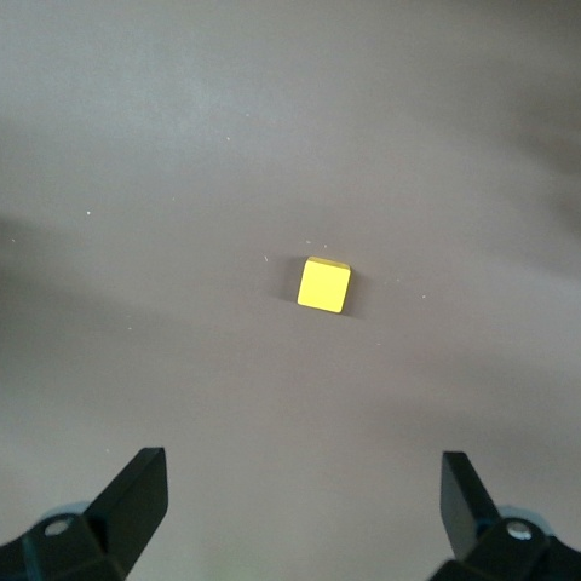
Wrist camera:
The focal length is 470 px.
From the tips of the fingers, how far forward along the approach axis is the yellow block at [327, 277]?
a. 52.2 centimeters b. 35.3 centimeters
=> b
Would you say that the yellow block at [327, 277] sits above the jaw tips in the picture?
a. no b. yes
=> b
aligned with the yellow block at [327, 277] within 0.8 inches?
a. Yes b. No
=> b
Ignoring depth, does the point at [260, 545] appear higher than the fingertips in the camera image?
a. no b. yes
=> a
